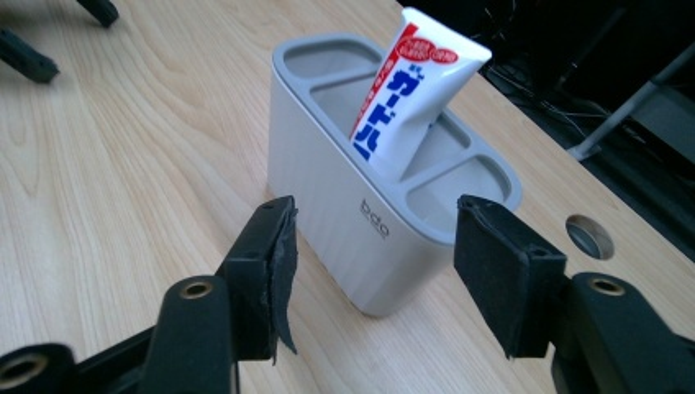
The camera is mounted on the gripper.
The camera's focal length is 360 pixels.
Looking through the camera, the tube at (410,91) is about 17.7 centimeters away.
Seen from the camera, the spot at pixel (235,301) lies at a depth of 7.0 centimeters.
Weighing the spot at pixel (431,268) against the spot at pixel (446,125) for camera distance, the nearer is the spot at pixel (431,268).
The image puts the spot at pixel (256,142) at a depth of 30.7 centimeters.
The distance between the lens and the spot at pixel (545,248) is 7.1 centimeters.
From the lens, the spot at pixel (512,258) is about 7.2 centimeters away.
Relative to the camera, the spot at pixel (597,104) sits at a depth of 190.9 centimeters.
